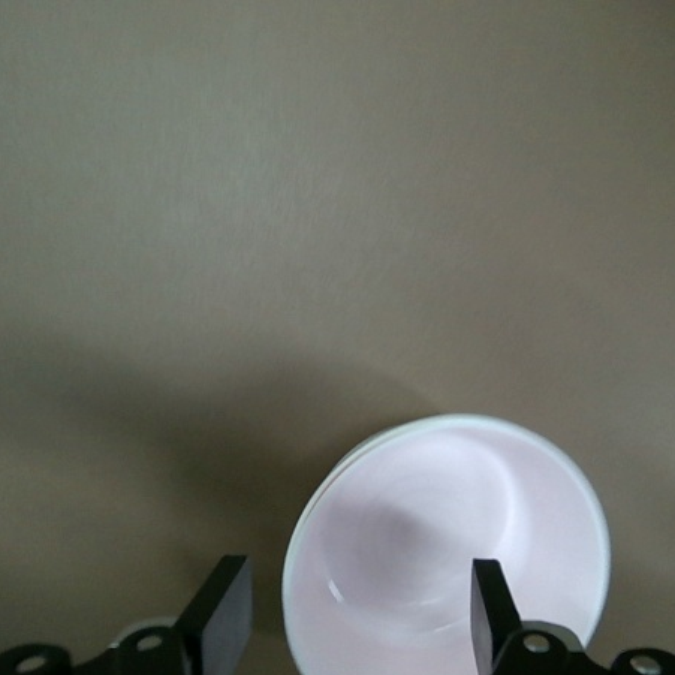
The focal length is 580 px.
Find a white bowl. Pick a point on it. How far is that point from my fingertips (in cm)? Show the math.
Where the fingertips would meet: pixel (360, 585), depth ≈ 16.4 cm
White bowl: pixel (449, 490), depth ≈ 23.8 cm
Forward = object depth - fingertip depth = 23.8 - 16.4 = 7.4 cm
Right of the fingertips ≈ 3.2 cm
Down from the fingertips ≈ -1.1 cm
Total distance = √(forward² + right² + down²) = √(7.4² + 3.2² + (-1.1)²) = 8.1 cm
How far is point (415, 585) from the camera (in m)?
0.242
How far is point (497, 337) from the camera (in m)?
0.250
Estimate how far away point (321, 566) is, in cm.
22.8
